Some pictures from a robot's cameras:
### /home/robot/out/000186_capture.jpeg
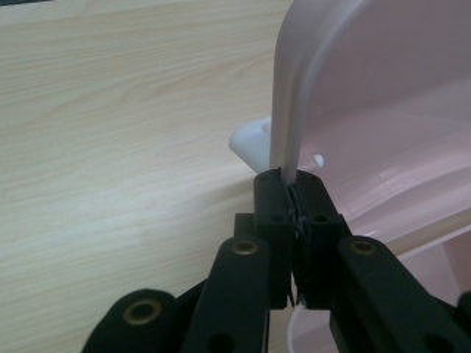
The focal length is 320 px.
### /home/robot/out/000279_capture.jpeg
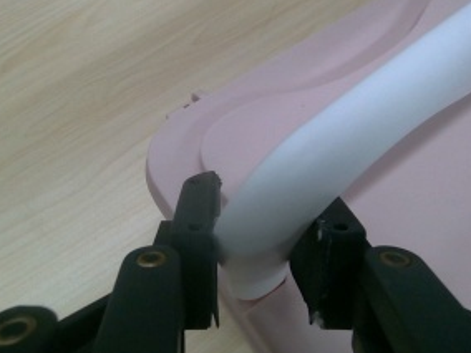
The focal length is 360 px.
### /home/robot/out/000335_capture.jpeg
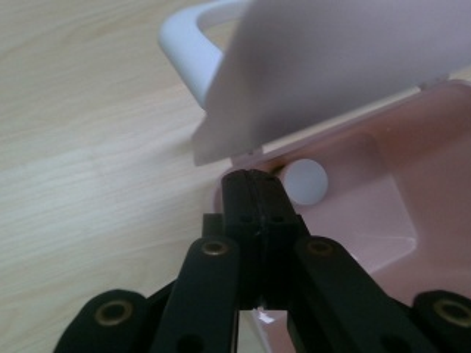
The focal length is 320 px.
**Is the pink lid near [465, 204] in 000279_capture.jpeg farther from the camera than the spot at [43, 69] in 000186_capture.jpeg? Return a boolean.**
False

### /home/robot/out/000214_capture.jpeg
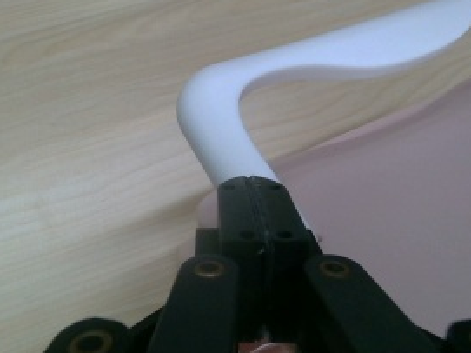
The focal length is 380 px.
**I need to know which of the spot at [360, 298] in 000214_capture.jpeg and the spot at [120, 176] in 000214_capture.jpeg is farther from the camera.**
spot at [120, 176] in 000214_capture.jpeg

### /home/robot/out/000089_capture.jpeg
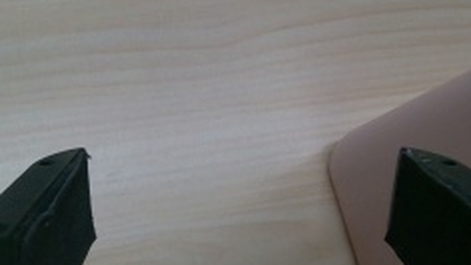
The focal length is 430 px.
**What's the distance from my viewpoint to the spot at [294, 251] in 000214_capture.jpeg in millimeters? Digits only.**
80

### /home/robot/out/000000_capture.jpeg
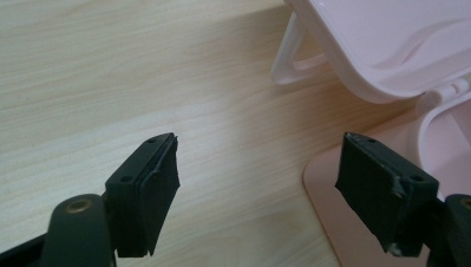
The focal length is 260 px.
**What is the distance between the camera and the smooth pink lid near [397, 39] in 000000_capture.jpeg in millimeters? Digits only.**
169

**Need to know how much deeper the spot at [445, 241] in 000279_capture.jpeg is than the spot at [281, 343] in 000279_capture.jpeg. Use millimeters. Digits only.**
28

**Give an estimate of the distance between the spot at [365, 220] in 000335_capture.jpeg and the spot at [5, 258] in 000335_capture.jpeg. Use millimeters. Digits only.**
357

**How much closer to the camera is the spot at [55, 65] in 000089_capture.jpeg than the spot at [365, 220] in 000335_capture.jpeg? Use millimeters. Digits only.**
137

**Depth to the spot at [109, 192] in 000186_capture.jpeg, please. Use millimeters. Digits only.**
297

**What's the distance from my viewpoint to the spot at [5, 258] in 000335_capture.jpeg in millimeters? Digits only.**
276

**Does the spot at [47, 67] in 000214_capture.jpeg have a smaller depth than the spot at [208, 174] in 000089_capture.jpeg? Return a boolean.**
False

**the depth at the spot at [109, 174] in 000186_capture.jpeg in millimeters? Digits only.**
300

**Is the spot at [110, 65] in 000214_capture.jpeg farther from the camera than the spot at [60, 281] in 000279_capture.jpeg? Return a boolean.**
True

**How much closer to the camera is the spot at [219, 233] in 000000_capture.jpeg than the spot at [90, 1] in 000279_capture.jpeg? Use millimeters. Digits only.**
113

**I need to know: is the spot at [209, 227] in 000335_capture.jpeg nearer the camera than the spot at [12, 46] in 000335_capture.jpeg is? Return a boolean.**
True

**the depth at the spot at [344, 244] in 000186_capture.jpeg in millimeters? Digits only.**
73

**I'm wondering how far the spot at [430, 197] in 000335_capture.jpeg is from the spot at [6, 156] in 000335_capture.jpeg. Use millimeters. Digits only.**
409

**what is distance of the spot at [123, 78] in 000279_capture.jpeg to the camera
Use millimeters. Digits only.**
307

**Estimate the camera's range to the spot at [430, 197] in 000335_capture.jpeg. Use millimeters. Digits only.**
322

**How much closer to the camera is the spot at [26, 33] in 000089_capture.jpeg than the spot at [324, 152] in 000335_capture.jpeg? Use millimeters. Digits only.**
134

